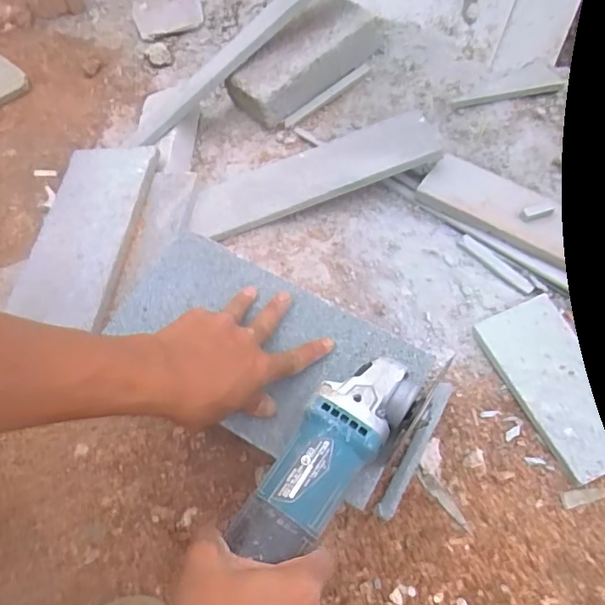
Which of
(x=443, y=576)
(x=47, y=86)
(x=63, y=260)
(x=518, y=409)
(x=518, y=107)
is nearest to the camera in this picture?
(x=443, y=576)

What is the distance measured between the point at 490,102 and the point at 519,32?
66.2cm

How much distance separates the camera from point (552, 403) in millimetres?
512

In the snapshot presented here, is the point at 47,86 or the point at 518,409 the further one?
the point at 47,86

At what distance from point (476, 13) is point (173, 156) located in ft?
2.970

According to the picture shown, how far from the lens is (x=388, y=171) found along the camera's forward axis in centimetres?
62.1

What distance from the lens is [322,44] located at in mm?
716

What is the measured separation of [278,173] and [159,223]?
0.157 metres

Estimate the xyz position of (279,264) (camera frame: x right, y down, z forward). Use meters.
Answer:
(-0.027, -0.044, 0.615)

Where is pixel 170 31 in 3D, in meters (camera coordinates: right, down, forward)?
(-0.231, -0.474, 0.931)

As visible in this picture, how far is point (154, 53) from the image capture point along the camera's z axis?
90.6cm

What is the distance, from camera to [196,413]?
1.246ft

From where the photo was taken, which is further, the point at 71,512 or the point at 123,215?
the point at 123,215

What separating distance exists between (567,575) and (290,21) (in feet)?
2.369

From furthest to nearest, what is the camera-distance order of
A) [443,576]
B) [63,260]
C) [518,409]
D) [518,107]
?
[518,107] > [63,260] > [518,409] > [443,576]

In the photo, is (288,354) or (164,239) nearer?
(288,354)

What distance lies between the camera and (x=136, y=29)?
953mm

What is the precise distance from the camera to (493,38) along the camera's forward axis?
1248 millimetres

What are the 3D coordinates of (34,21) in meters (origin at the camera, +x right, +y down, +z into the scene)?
(-0.500, -0.524, 0.992)

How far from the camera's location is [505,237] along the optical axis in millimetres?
614

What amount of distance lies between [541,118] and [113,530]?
0.697 metres

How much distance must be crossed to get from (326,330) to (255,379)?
0.350 feet

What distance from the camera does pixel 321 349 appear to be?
0.479m
